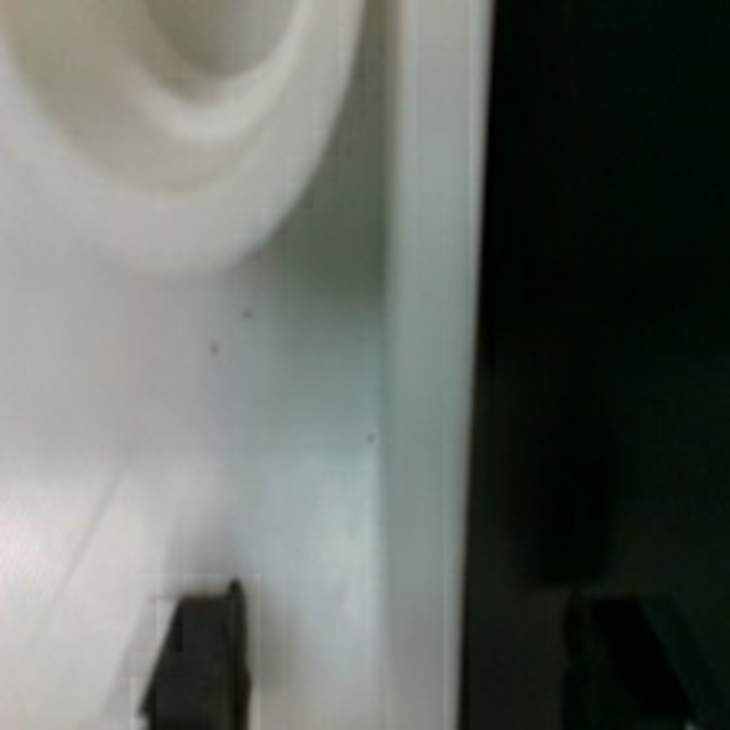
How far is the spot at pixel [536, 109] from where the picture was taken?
about 2.7 in

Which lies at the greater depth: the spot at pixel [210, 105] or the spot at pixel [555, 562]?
the spot at pixel [555, 562]

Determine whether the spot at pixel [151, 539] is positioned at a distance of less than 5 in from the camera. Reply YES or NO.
YES

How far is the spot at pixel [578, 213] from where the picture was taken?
about 2.9 in

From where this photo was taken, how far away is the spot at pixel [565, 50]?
about 2.7 in

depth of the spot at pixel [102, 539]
about 3.2 in

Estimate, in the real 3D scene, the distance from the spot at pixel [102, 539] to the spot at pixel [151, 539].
about 0.3 in

